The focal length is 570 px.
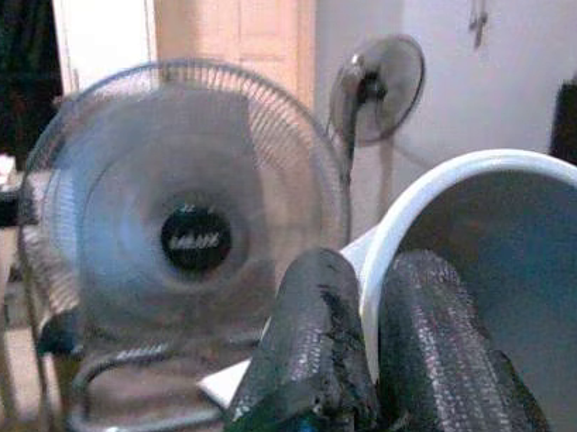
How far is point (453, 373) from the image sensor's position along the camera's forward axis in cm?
6.1

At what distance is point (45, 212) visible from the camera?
748 mm

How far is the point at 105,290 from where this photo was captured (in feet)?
2.57

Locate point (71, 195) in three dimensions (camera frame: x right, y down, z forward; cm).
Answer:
(-27.4, -2.5, 74.5)

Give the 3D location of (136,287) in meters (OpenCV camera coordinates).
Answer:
(-0.205, 0.097, 0.786)

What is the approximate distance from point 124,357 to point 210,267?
0.837 ft

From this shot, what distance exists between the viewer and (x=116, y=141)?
2.434 ft

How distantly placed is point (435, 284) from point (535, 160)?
0.127ft

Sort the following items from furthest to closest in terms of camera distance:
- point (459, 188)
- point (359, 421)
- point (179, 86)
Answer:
point (179, 86)
point (459, 188)
point (359, 421)

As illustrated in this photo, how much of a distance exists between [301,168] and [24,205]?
1.188 ft

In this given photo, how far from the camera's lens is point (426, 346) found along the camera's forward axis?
6.6cm

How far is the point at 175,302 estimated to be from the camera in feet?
2.65

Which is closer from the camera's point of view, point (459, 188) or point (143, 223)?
point (459, 188)

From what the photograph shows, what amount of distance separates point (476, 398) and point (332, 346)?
1.6cm

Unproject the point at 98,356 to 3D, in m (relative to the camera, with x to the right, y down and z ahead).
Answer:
(-0.301, 0.223, 0.922)

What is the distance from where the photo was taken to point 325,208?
83.6 centimetres

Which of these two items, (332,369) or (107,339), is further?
(107,339)

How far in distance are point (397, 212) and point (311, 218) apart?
29.14 inches

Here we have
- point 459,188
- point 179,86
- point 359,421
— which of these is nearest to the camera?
point 359,421

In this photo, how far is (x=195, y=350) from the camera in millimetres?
886

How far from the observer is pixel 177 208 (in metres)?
0.76

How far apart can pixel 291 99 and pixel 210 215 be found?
192mm

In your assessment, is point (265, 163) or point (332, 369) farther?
point (265, 163)
